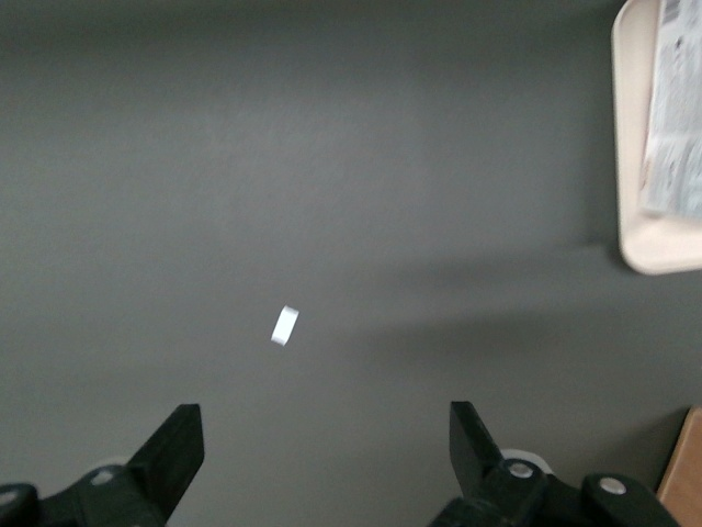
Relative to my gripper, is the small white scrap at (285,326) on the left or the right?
left

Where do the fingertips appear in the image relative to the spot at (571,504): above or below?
above

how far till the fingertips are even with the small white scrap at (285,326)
11.7 in

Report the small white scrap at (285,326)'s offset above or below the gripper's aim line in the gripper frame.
down 2.4 in

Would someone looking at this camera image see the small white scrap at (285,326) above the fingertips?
yes

